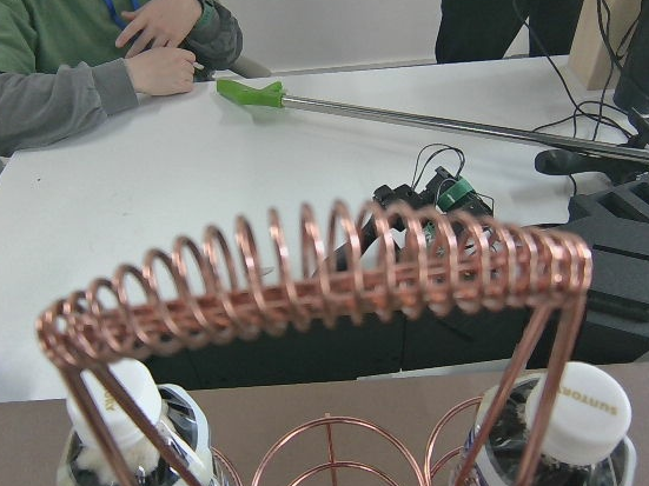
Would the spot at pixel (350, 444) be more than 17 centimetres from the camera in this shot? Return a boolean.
true
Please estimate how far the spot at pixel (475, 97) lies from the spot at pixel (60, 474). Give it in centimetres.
84.4
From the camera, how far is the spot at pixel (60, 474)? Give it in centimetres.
21.5
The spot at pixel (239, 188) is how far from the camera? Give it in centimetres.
77.1
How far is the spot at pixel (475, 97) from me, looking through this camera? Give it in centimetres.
90.6
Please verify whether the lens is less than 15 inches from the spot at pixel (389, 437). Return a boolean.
true
